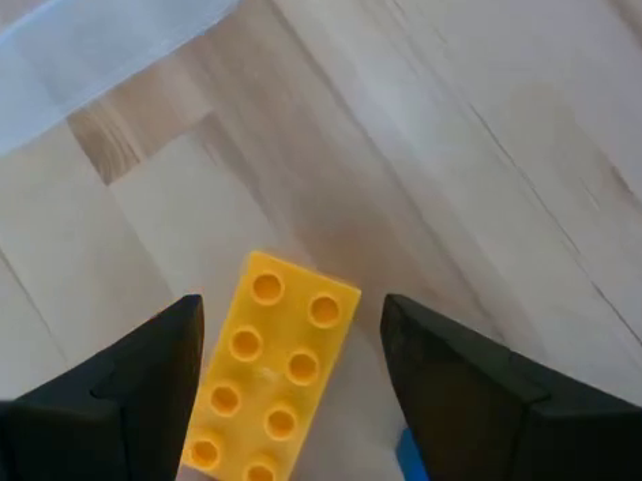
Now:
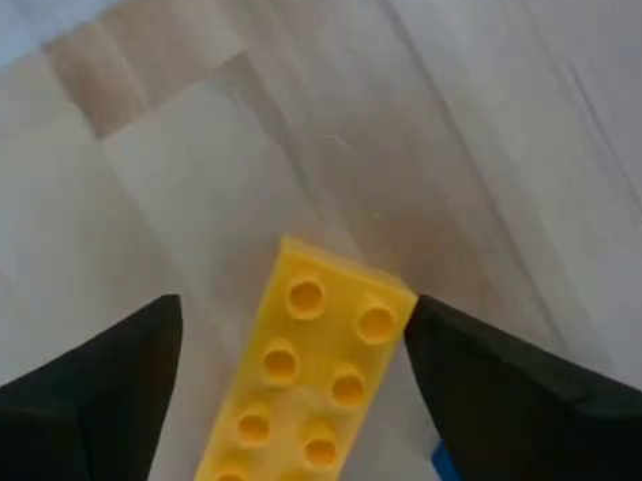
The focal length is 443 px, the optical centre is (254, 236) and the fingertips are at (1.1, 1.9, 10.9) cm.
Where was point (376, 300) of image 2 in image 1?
[324, 290]
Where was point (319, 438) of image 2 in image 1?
[279, 409]
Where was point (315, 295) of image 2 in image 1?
[274, 285]
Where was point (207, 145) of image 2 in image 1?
[188, 184]
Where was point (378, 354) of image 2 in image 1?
[329, 339]
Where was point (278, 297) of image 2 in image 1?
[245, 288]
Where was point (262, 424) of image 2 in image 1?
[231, 396]
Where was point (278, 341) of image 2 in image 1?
[241, 328]
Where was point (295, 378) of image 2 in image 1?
[258, 355]
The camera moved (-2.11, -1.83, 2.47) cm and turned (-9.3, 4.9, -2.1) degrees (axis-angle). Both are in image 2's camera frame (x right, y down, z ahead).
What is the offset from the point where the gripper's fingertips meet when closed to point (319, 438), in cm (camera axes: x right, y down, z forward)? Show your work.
Same point in image 1: (279, 409)
Lens distortion: small
With the camera's turn undone = (279, 409) rotated by (9.3, -4.9, 2.1) degrees = (236, 330)
Parallax in y = 330 − 438 = -108 px
Pixels from centre = 330 − 236 = 94 px
Depth = (focal length × move down − pixels from centre × move ahead) / parallax = (443 × (-1.83) − 94 × 2.47) / (-108) = (-810.69 − 232.18) / (-108) = -1042.87 / (-108) = 9.7 cm
Right of the camera = (x − centre x) × depth / focal length = (319 − 254) × 9.7 / 443 = 1.4 cm
Down from the camera = (y − centre y) × depth / focal length = (438 − 236) × 9.7 / 443 = 4.4 cm
Offset = (right, down, depth) − fingertips = (1.4, 4.4, 9.7) − (1.1, 1.9, 10.9) = (0.3, 2.5, -1.2) cm
Between the fingers? no
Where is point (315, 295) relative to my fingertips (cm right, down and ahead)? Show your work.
Same point in image 1: (274, 285)
Lens distortion: small
With the camera's turn undone = (274, 285) rotated by (9.3, -4.9, 2.1) degrees = (236, 213)
Parallax in y = 213 − 295 = -82 px
Pixels from centre = 213 − 236 = -23 px
Depth = (focal length × move down − pixels from centre × move ahead) / parallax = (443 × (-1.83) − (-23) × 2.47) / (-82) = (-810.69 − (-56.81)) / (-82) = -753.88 / (-82) = 9.2 cm
Right of the camera = (x − centre x) × depth / focal length = (315 − 254) × 9.2 / 443 = 1.3 cm
Down from the camera = (y − centre y) × depth / focal length = (295 − 236) × 9.2 / 443 = 1.2 cm
Offset = (right, down, depth) − fingertips = (1.3, 1.2, 9.2) − (1.1, 1.9, 10.9) = (0.2, -0.7, -1.7) cm
Between the fingers? maybe
